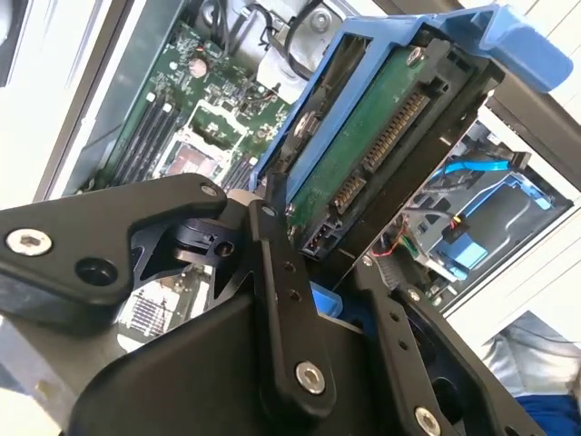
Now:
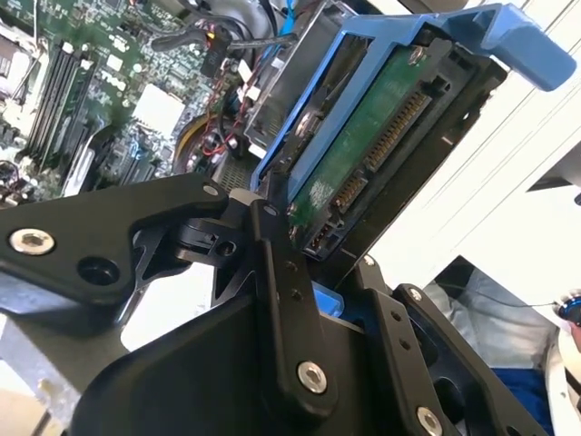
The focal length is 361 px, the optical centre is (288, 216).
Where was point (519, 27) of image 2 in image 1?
moved
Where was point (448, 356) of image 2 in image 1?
on the gripper
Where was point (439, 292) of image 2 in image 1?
hidden
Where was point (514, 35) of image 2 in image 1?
moved
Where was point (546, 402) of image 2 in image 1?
out of view
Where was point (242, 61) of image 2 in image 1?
hidden
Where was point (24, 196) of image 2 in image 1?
hidden
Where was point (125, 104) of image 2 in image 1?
hidden
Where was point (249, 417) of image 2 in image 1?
on the gripper
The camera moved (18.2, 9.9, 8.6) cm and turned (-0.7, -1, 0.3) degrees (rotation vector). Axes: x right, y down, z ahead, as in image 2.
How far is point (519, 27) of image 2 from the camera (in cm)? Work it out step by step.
Same point in image 1: it moved, so can't triangulate
Estimated depth ≈ 7.8 cm
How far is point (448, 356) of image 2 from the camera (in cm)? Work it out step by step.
Same point in image 1: it moves with the camera, so can't triangulate
Estimated depth ≈ 10.1 cm
